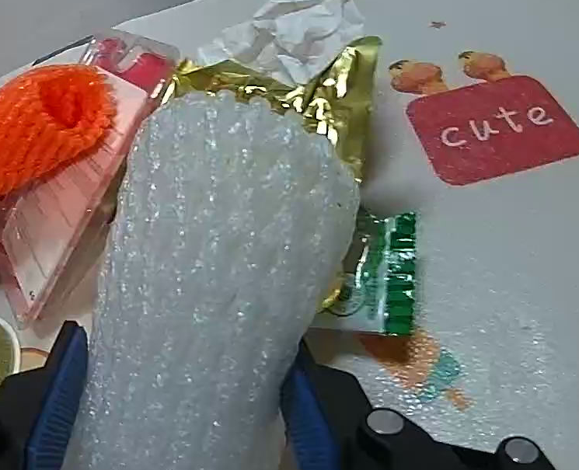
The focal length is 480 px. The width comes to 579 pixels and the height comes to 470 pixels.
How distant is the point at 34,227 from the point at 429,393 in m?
0.22

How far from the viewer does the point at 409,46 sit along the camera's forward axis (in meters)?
0.32

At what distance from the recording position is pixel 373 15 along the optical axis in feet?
1.18

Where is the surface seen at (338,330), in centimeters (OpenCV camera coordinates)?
(2.1, 3.8, 19.1)

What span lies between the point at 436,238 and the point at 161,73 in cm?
14.7

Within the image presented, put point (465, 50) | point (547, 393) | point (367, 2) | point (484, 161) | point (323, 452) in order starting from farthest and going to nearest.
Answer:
point (367, 2) → point (465, 50) → point (484, 161) → point (547, 393) → point (323, 452)

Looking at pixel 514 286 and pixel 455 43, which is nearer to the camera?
pixel 514 286

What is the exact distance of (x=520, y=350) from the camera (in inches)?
6.53

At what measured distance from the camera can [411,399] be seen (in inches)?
6.52

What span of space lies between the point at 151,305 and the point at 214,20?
41.4 cm

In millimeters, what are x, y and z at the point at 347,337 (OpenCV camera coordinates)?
(24, 41, 188)

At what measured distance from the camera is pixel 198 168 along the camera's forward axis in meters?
0.09

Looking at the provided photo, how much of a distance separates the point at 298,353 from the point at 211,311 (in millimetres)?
23

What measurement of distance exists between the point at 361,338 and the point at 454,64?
0.20 m

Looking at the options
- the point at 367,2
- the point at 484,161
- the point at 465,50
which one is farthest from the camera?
the point at 367,2

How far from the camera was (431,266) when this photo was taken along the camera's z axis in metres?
0.20

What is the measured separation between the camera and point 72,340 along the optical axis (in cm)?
8.9

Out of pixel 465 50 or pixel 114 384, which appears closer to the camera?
pixel 114 384

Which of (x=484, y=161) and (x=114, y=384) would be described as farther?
(x=484, y=161)

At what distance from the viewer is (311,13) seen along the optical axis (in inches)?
10.17

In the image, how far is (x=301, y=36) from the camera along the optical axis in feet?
0.82

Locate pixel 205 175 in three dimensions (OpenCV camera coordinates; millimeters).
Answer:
(-16, -12, 93)

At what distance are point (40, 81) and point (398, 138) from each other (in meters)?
0.19
